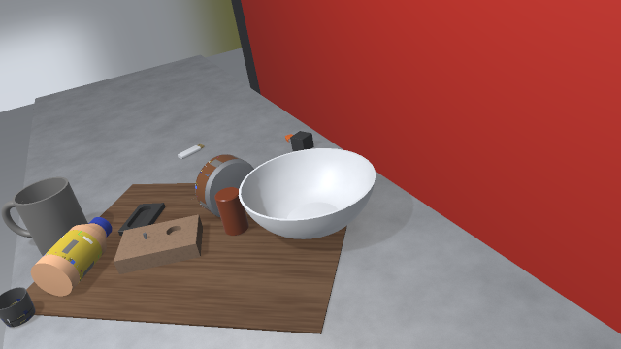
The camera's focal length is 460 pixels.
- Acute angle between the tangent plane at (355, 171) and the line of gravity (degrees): 25
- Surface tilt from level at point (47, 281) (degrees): 90
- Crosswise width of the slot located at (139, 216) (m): 0.020
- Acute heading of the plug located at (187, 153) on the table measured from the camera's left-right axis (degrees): 46
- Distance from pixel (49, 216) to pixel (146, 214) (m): 0.129
